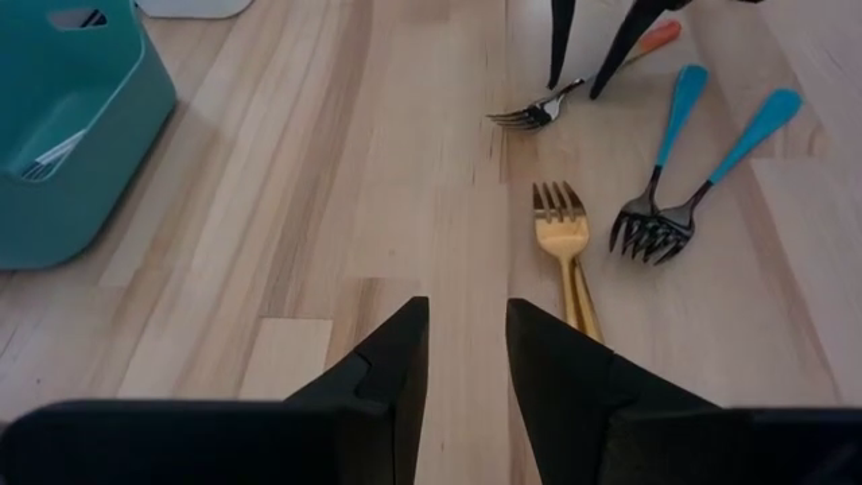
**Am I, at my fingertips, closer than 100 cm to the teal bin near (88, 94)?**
yes

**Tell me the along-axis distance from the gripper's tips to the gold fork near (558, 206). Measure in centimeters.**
13.1

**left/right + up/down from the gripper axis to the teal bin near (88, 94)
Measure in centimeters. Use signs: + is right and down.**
-30.7, -5.1

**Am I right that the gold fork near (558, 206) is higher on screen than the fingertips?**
yes

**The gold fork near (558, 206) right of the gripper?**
yes

